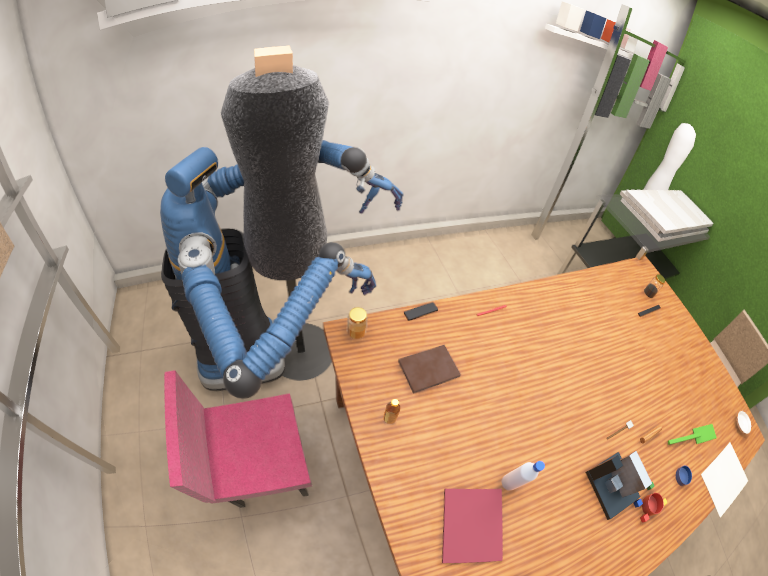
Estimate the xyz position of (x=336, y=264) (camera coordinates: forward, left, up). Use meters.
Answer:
(1.155, 0.149, 0.074)

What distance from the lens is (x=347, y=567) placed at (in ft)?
5.030

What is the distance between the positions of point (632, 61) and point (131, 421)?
173.98 inches

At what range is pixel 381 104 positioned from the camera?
223.6 centimetres

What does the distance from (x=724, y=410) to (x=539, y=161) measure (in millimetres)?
2525

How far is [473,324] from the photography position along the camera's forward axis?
1.695 m

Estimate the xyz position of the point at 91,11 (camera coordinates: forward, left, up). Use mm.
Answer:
(1128, 1551, 1466)

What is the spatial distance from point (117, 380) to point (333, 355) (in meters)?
1.707

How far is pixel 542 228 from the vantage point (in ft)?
10.744

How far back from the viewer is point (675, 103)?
2387mm

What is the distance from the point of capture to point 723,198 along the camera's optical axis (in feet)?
7.163

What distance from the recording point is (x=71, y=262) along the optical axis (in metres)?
1.790

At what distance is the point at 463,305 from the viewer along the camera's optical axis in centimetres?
176.4

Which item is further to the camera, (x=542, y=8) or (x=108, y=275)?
(x=108, y=275)

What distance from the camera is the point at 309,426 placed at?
2.039 metres

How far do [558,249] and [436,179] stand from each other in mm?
1448

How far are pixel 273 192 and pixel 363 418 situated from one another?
901 millimetres

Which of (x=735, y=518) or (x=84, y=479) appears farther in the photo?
(x=735, y=518)

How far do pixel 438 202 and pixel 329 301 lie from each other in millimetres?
1264

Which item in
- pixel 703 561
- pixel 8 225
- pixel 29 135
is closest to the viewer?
pixel 8 225

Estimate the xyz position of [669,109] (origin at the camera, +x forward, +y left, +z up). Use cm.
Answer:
(247.4, -268.4, 167.8)

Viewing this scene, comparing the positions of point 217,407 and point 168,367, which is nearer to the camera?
point 217,407

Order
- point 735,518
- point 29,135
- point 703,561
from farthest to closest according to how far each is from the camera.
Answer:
1. point 735,518
2. point 703,561
3. point 29,135
